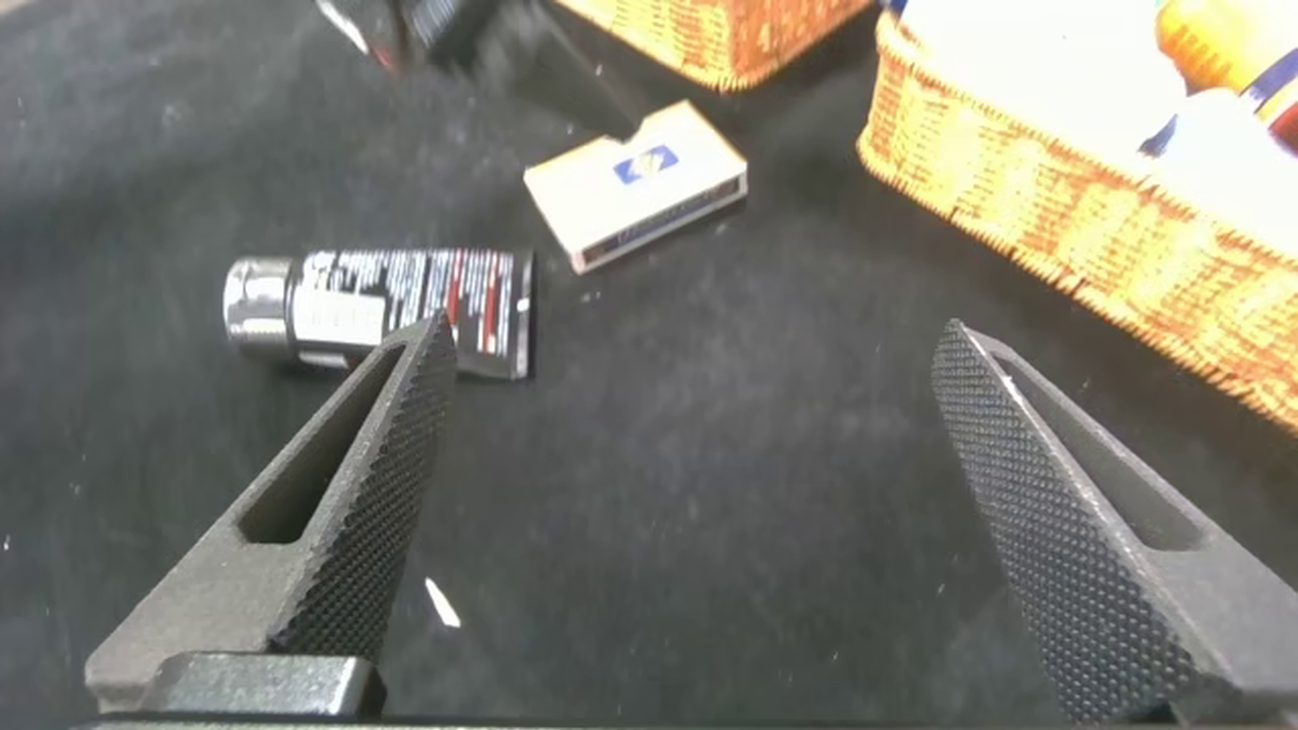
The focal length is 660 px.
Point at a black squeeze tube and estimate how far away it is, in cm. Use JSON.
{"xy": [317, 305], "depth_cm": 28.1}
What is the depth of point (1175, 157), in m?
0.241
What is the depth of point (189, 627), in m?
0.070
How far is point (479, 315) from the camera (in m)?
0.300
